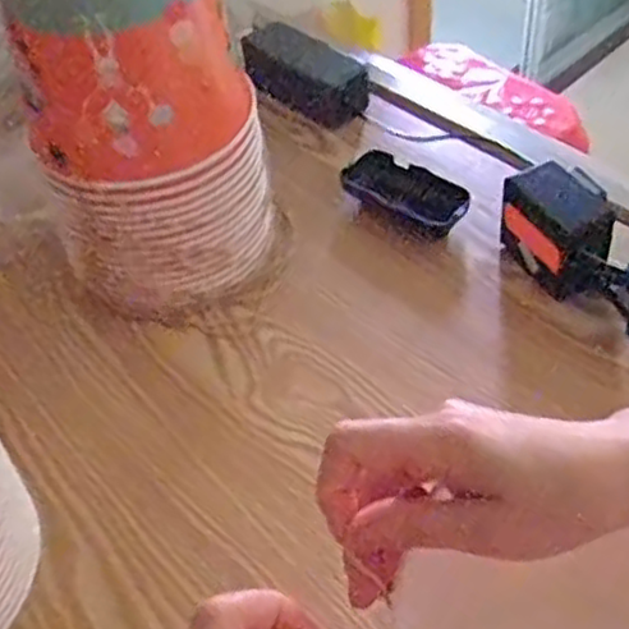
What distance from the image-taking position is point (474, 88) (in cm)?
113.9

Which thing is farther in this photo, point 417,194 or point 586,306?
point 417,194

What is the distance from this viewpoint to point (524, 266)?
64.3 centimetres

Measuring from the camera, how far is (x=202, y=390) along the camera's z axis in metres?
0.600

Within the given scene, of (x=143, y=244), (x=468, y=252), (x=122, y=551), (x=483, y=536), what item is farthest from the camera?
(x=468, y=252)

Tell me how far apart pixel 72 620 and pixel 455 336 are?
0.305 meters

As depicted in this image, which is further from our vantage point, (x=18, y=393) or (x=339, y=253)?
(x=339, y=253)

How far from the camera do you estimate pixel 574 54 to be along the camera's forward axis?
2302mm

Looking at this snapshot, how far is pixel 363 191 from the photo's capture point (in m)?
0.703

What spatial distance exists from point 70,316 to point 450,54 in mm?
715

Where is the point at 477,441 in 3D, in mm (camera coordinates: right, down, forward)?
(61, 48, 322)

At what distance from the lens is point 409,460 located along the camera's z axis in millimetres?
328

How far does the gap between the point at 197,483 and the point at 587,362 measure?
276 millimetres

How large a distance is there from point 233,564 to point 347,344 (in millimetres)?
177

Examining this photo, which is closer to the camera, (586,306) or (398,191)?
(586,306)

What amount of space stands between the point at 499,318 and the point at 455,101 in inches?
11.69

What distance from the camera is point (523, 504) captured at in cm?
32.0

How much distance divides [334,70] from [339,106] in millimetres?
37

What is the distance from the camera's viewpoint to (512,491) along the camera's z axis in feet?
1.049

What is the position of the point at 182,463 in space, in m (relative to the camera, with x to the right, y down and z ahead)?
(-0.084, 0.095, 0.564)

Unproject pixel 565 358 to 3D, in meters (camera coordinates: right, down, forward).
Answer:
(0.176, 0.031, 0.594)

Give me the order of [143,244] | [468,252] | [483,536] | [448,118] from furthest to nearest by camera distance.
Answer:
1. [448,118]
2. [468,252]
3. [143,244]
4. [483,536]

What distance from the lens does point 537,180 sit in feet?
1.999
